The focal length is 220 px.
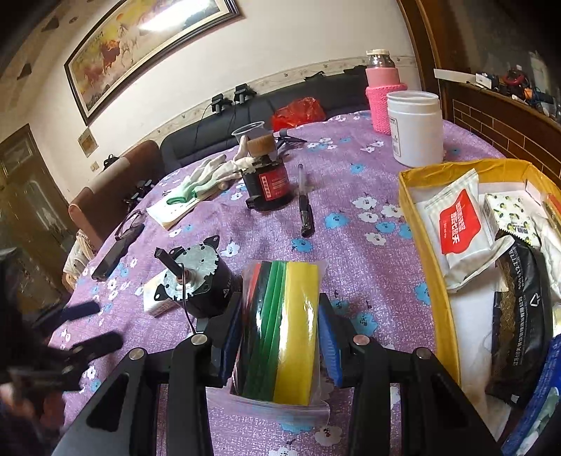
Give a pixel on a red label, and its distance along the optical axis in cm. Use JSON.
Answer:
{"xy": [459, 224], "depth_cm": 12.0}

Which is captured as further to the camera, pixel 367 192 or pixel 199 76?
pixel 199 76

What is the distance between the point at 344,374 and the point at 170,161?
177.3 cm

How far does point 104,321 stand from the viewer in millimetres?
231

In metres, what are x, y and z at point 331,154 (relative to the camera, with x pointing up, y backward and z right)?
(0.159, -0.357, 0.098)

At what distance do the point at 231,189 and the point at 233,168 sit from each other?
53 millimetres

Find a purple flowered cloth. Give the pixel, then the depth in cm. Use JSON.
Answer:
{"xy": [350, 196], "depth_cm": 24.8}

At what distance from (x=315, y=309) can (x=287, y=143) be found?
0.459m

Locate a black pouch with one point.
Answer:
(518, 315)

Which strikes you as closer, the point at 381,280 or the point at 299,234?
the point at 381,280

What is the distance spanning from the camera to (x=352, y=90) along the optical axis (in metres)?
1.073

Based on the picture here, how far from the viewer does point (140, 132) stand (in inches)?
59.48

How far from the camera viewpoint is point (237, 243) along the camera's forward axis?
0.254 m

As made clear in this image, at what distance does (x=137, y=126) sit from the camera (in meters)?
1.466

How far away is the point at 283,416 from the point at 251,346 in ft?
0.147

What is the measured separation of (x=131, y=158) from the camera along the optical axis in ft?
4.295

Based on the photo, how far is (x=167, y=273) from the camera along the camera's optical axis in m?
0.174

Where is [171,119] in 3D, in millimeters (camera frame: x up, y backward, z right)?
(1044, -1455, -896)

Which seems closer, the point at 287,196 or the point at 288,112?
the point at 287,196

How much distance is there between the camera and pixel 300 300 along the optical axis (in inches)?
4.21
